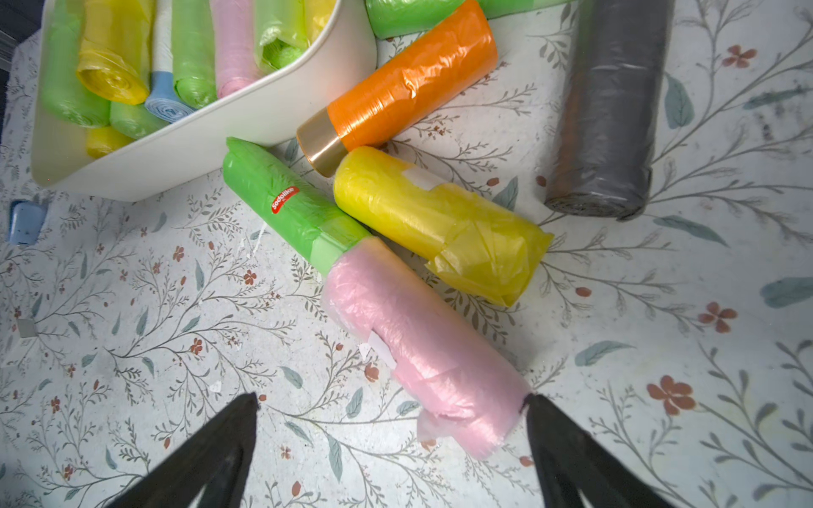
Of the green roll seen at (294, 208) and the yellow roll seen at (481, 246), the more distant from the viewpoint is the green roll.
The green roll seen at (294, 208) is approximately four centimetres in width.
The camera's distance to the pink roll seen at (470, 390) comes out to fifteen centimetres.
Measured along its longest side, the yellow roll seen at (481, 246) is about fourteen centimetres.
